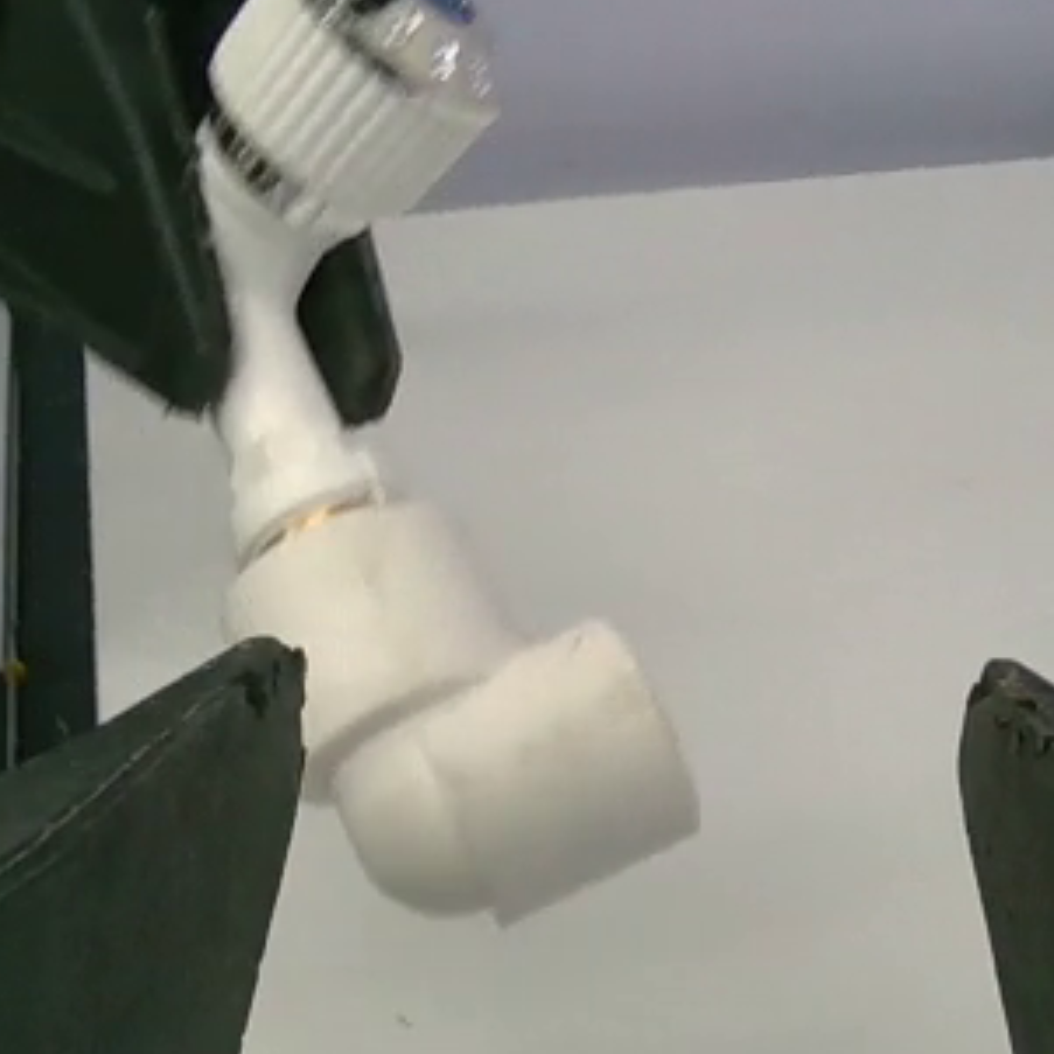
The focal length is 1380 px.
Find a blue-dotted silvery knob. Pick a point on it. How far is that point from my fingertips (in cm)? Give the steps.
Where the fingertips would meet: at (624, 682), depth: about 14.9 cm
Blue-dotted silvery knob: at (351, 82), depth: about 18.8 cm
Forward = object depth - fingertip depth = 18.8 - 14.9 = 3.9 cm
Right of the fingertips: about -3.8 cm
Down from the fingertips: about -7.7 cm
Distance = sqrt(forward^2 + right^2 + down^2) = sqrt(3.9^2 + (-3.8)^2 + (-7.7)^2) = 9.4 cm
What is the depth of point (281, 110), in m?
0.192
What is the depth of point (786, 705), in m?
0.569
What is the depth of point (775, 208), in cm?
79.9
